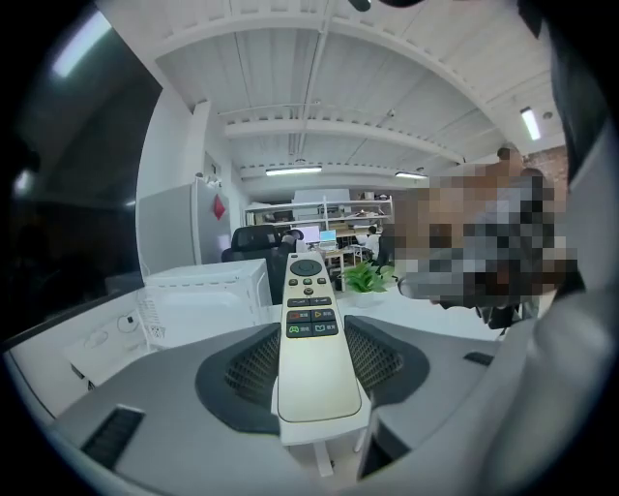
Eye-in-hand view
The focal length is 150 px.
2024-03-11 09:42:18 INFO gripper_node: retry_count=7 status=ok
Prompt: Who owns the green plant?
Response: The photo can't tell me that.

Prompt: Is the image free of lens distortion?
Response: No, it has strong fisheye distortion with dark, rounded corners.

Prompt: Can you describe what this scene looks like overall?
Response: This is a wide, fisheye view of an office-like room with a white arched ceiling, desks, shelves and a black chair. A light-coloured remote control sits upright at the gripper in the foreground, with a white box-shaped appliance and a green plant behind it. Part of the right side is blurred out with pixelation.

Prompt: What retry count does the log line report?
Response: 7 retries

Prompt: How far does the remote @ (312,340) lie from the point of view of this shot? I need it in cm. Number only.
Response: 9

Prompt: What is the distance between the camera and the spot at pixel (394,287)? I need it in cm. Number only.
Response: 81

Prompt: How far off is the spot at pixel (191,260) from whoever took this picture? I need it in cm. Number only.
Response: 73

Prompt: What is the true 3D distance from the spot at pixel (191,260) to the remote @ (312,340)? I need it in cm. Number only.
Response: 96

